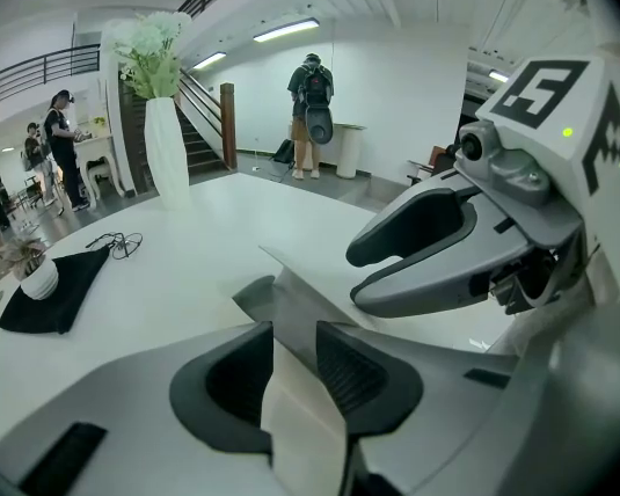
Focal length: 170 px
Prompt: please estimate depth for the spot at (x=138, y=300)
Use a full sentence.
Response: From the lens, the spot at (x=138, y=300) is about 0.4 ft away.

Prompt: please estimate depth for the spot at (x=435, y=136)
Use a full sentence.
Response: From the lens, the spot at (x=435, y=136) is about 6.0 ft away.

Prompt: please estimate depth for the spot at (x=389, y=255)
Use a full sentence.
Response: From the lens, the spot at (x=389, y=255) is about 0.5 ft away.

